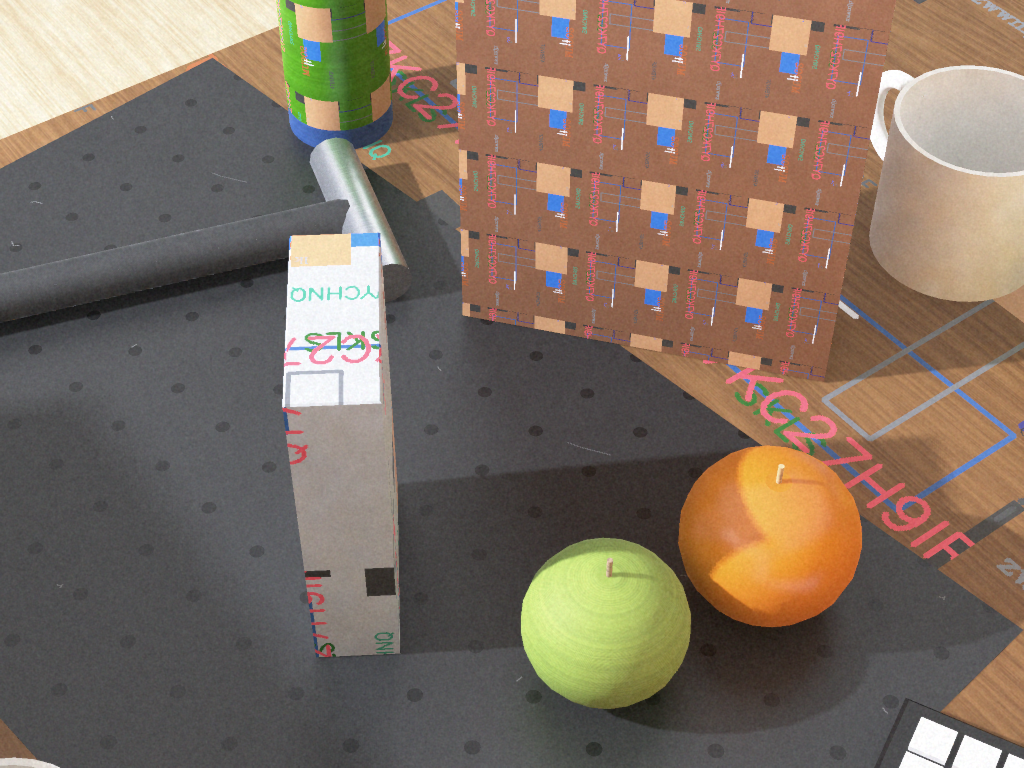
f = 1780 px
How far is the surface at (815, 89) away from the mug at (945, 204)? Report lengths in centimetres. Reply in plain English.
=> Roughly 15.8 cm.
distance camera the mug at (945, 204)
Report lengths in centimetres. Reply in plain English.
=> Roughly 90.8 cm.
Depth to the hammer at (215, 246), please. Report lengths in centimetres. Reply in plain English.
=> I'd say 94.4 cm.
Verify: the box at (343, 442) has smaller depth from the camera than the surface at (626, 243).
=> yes
Between the surface at (931, 723) and the surface at (656, 273), which is nearer the lens? Reply in plain English.
=> the surface at (931, 723)
How far into the scene is the surface at (958, 183), counting from the camera? Report lengths in centimetres. Reply in plain English.
=> It's roughly 89.6 cm from the lens.
Which of the surface at (262, 118) or the surface at (815, 89) is the shorter distance from the camera? Reply in plain English.
=> Going with the surface at (815, 89).
